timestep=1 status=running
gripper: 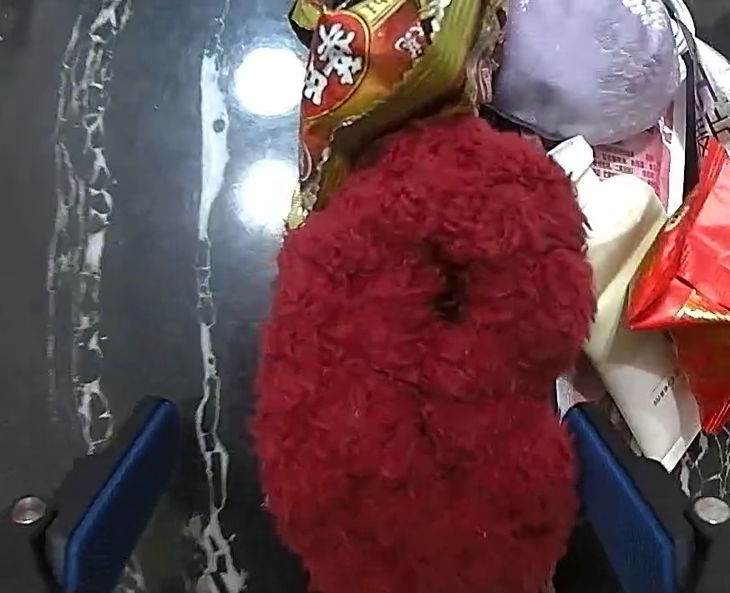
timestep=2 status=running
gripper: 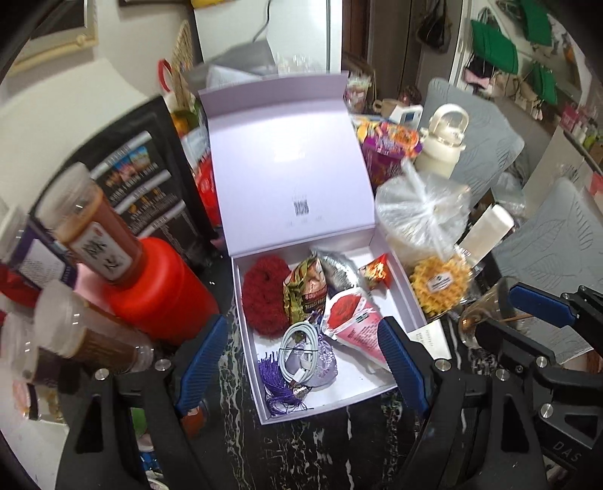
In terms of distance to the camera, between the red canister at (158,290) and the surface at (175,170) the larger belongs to the surface at (175,170).
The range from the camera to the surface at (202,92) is two hundred forty-six millimetres.
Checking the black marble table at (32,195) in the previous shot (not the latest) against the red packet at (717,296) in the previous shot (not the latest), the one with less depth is the red packet.
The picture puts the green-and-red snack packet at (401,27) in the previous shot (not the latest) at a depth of eighty-four millimetres.
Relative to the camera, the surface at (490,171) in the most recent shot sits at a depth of four hundred twenty-four millimetres.
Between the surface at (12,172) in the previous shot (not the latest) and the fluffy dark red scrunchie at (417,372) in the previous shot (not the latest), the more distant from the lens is the surface at (12,172) in the previous shot (not the latest).
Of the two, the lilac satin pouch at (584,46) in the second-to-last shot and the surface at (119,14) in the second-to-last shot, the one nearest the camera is the lilac satin pouch at (584,46) in the second-to-last shot.
